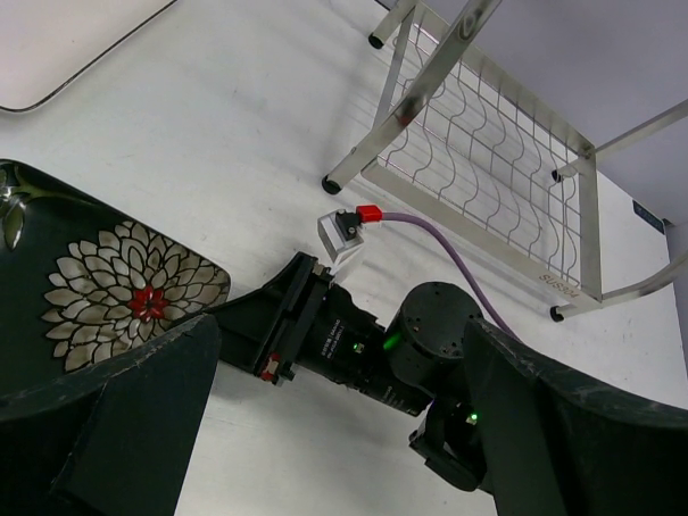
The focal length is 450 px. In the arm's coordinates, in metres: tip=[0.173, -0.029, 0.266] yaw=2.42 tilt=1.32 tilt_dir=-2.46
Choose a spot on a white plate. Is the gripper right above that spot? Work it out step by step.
White plate: at (51, 39)
Where the gripper would land: (175, 402)
Offset right in the picture ≈ -0.148 m
Offset up in the picture ≈ 0.286 m
Picture right, in the arm's axes = (cos(yaw), sin(yaw)) = (cos(2.42), sin(2.42)) = (-0.751, 0.661)
Picture up, in the arm's axes = (-sin(yaw), cos(yaw)) = (-0.661, -0.751)
Move = offset right × picture right + offset up × picture up = -0.148 × (-0.751, 0.661) + 0.286 × (-0.661, -0.751) = (-0.078, -0.313) m
Goal = tip + move = (0.173, -0.029) + (-0.078, -0.313) = (0.095, -0.342) m
Length of the move = √((-0.078)² + (-0.313)²) = 0.323 m
Lined up (within 0.02 m)? 0.323 ≥ 0.02, so no
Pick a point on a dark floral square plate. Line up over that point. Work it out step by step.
Dark floral square plate: at (94, 283)
Where the gripper would land: (175, 402)
Offset right in the picture ≈ -0.074 m
Offset up in the picture ≈ 0.083 m
Picture right, in the arm's axes = (cos(yaw), sin(yaw)) = (cos(2.42), sin(2.42)) = (-0.751, 0.661)
Picture up, in the arm's axes = (-sin(yaw), cos(yaw)) = (-0.661, -0.751)
Move = offset right × picture right + offset up × picture up = -0.074 × (-0.751, 0.661) + 0.083 × (-0.661, -0.751) = (0.001, -0.111) m
Goal = tip + move = (0.173, -0.029) + (0.001, -0.111) = (0.174, -0.140) m
Length of the move = √(0.001² + (-0.111)²) = 0.111 m
Lined up before the move (within 0.02 m)? 0.111 ≥ 0.02, so no
